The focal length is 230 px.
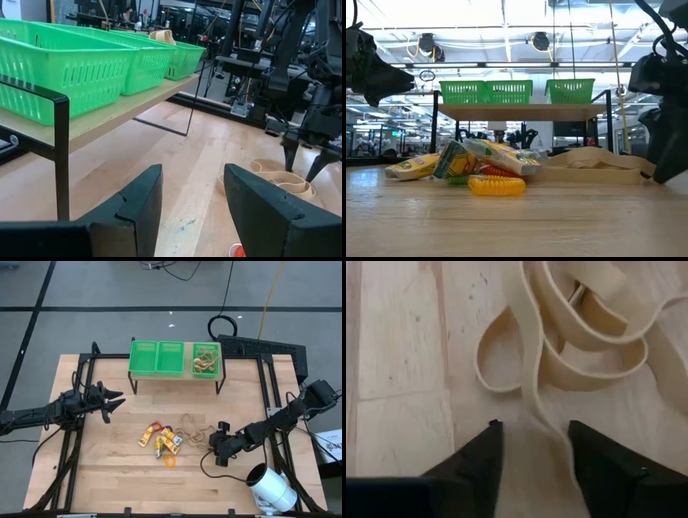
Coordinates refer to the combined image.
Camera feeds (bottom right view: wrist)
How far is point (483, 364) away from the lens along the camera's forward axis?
116mm

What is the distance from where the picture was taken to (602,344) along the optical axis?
0.320ft

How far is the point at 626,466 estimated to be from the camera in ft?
0.209

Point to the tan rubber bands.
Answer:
(590, 339)

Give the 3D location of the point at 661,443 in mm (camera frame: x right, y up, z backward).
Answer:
(67, -25, -107)

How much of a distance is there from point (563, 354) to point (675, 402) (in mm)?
59

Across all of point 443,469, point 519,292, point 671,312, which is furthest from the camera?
point 671,312

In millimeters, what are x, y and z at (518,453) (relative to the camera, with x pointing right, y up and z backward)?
(0, -29, -105)

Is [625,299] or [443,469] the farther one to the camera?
[625,299]

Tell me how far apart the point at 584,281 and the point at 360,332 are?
0.119 meters

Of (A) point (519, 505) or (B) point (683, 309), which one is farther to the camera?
(B) point (683, 309)

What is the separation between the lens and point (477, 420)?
10.9cm

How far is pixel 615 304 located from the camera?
110 mm

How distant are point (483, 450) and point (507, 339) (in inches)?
2.56

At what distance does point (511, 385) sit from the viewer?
11.2cm

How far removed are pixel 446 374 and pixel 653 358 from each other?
0.348ft

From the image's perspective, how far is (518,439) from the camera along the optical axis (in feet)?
0.348

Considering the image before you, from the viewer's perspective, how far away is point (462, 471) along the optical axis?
0.198 ft
